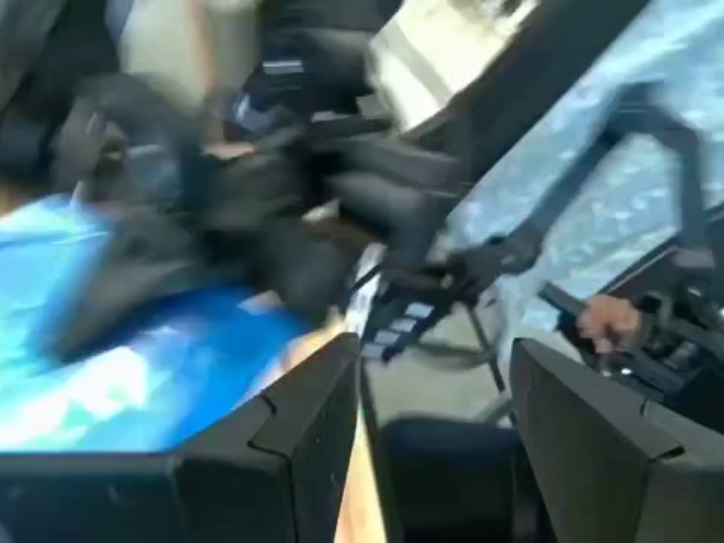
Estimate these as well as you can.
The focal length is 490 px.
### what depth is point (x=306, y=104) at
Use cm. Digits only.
28.3

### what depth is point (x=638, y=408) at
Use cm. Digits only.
6.8

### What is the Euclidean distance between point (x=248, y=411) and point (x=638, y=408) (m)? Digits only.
0.057

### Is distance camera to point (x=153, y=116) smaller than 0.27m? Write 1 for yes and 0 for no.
1

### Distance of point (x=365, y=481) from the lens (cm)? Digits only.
49.7

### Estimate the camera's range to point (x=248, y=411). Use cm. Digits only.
7.2

